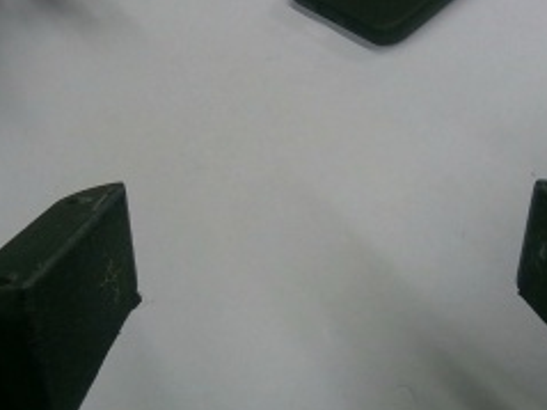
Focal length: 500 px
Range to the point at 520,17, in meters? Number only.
0.215
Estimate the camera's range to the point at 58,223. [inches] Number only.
3.3
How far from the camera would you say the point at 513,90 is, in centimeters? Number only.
19.3
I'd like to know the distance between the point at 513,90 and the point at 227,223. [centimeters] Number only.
12.3
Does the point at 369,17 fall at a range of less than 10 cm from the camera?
No
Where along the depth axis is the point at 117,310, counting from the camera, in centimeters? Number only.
9.4
